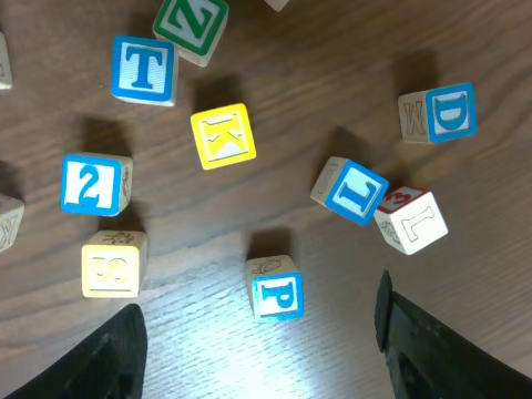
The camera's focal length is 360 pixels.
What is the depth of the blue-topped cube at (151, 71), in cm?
18.0
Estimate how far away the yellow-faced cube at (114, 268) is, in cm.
21.3
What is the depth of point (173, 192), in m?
0.23
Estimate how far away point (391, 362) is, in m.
0.09
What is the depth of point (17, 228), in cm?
21.5
